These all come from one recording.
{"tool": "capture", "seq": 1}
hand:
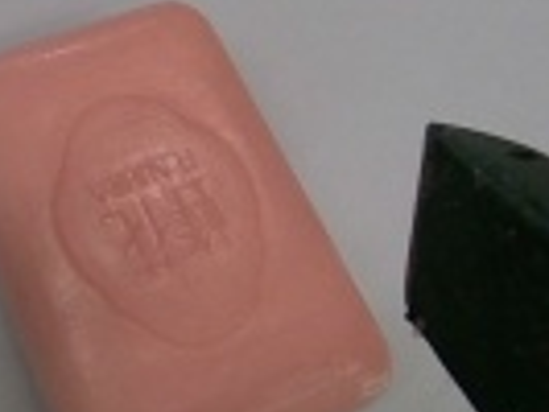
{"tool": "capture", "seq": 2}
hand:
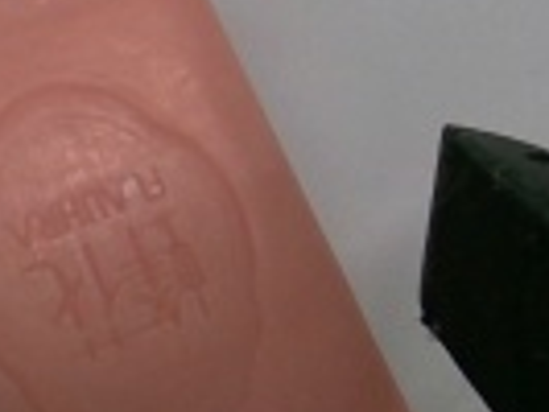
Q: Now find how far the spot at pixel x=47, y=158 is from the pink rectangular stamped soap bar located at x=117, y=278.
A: 16 mm.
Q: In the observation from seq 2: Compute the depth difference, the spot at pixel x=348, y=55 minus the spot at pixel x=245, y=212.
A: 41 mm.
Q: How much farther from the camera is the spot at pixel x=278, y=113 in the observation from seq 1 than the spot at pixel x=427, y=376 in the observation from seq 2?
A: 51 mm.
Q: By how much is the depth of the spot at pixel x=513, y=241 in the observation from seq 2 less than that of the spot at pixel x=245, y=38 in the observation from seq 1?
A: 102 mm.
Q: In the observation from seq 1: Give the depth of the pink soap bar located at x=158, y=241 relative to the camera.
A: 145 mm.
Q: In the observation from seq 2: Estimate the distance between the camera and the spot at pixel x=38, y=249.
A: 99 mm.
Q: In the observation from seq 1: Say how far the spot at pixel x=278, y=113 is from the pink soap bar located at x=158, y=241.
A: 56 mm.
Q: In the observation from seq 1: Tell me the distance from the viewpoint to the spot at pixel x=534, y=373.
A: 91 mm.
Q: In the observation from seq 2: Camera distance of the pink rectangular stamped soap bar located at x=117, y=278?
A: 101 mm.
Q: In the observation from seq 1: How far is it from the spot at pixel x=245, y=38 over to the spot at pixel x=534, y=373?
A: 120 mm.
